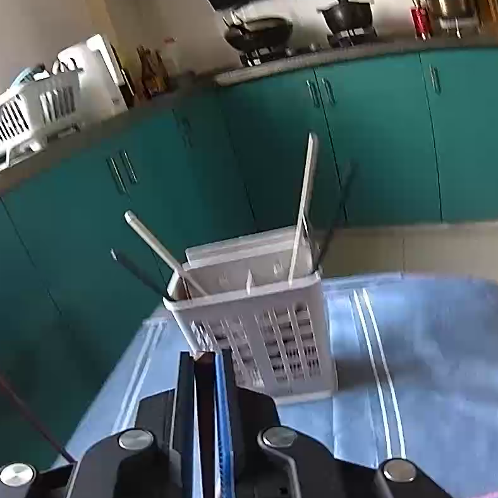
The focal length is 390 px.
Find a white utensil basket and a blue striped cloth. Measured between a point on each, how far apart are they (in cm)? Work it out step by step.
White utensil basket: pixel (273, 321), depth ≈ 34.7 cm
Blue striped cloth: pixel (431, 361), depth ≈ 37.1 cm
Offset in the image plane ≈ 19.7 cm
Depth offset = 37.1 - 34.7 = 2.4 cm
Straight-line distance = √(offset in the image plane² + depth offset²) = √(19.7² + 2.4²) = 19.8 cm
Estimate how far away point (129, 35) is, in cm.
171.6
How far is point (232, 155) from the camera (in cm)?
161.2
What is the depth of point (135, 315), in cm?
104.8
